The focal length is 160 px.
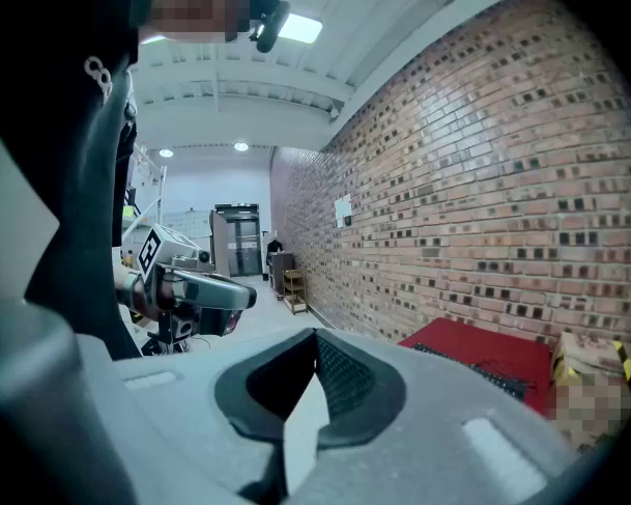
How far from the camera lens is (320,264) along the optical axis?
2253mm

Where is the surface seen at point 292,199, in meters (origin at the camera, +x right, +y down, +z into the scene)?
(-0.512, -1.186, 3.375)

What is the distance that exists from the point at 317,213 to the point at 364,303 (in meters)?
1.397

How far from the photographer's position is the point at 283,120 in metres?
1.498

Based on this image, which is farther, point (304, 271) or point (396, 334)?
point (304, 271)

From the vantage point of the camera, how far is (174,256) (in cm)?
17.8

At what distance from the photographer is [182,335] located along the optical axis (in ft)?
0.557

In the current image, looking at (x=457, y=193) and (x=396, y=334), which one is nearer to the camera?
(x=457, y=193)

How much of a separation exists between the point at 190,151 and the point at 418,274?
6587 millimetres

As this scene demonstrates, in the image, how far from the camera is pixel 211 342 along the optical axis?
1.695 meters

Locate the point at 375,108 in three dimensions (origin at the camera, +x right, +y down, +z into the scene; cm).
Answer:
(50.9, -122.2, 98.7)

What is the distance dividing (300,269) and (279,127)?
239.1 centimetres

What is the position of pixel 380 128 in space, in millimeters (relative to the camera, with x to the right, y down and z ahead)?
(524, -999, 998)

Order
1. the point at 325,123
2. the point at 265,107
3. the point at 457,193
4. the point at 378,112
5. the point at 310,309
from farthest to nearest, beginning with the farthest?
the point at 310,309
the point at 325,123
the point at 265,107
the point at 378,112
the point at 457,193

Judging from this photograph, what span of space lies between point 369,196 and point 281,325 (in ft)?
7.137

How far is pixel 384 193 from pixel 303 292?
2.350 m

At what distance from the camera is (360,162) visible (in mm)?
1295

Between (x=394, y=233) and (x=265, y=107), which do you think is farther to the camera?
(x=265, y=107)

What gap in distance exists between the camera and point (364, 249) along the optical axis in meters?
1.366

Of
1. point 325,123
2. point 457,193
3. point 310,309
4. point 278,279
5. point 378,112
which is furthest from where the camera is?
point 278,279

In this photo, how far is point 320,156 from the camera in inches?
78.22

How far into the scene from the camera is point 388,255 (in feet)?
3.663

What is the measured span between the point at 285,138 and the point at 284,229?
273.4 cm
